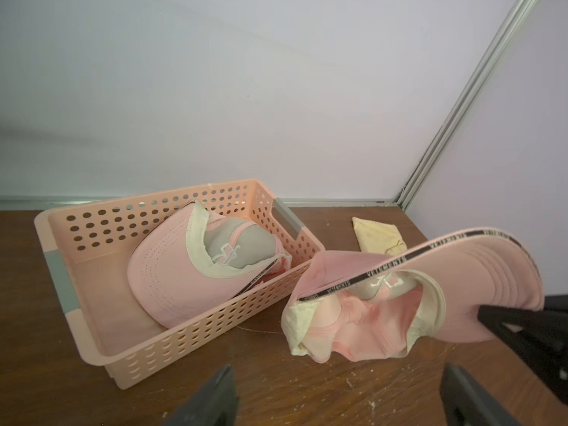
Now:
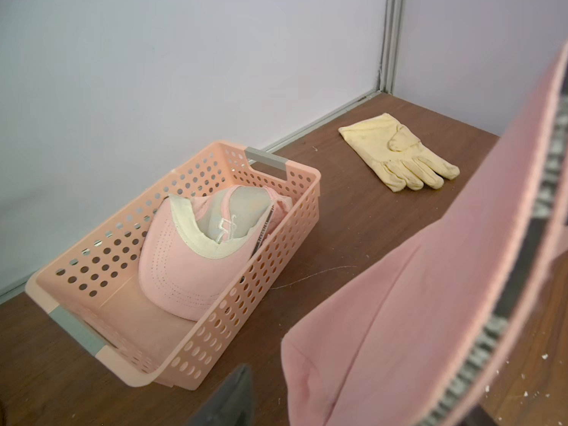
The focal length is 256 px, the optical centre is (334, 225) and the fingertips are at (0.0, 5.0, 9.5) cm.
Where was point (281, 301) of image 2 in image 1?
[240, 343]
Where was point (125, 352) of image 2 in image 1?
[88, 323]
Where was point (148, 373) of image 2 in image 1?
[103, 355]
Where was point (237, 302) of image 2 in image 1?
[207, 326]
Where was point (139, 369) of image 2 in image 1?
[97, 347]
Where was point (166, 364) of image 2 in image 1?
[124, 355]
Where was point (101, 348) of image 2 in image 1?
[73, 309]
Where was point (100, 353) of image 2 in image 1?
[71, 314]
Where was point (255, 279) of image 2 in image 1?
[231, 313]
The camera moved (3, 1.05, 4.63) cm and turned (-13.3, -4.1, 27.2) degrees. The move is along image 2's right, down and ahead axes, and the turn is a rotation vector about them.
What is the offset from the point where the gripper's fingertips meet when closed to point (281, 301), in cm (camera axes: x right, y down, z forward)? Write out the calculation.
Match in image 1: (240, 343)
Lens distortion: small, but non-square pixels can throw off triangulation
Depth by eye ≈ 33.8 cm
Right of the camera ≈ -7.0 cm
Down from the camera ≈ 9.3 cm
Offset = (right, down, depth) - fingertips = (-7.0, 9.3, 33.8) - (0.0, 5.0, 9.5) = (-7.0, 4.3, 24.3) cm
Between the fingers? no
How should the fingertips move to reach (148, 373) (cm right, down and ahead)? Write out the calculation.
Match in image 1: (103, 355)
Lens distortion: small, but non-square pixels can throw off triangulation
Depth by eye ≈ 22.5 cm
Right of the camera ≈ -16.4 cm
Down from the camera ≈ 12.1 cm
Offset = (right, down, depth) - fingertips = (-16.4, 12.1, 22.5) - (0.0, 5.0, 9.5) = (-16.4, 7.1, 13.0) cm
Between the fingers? no
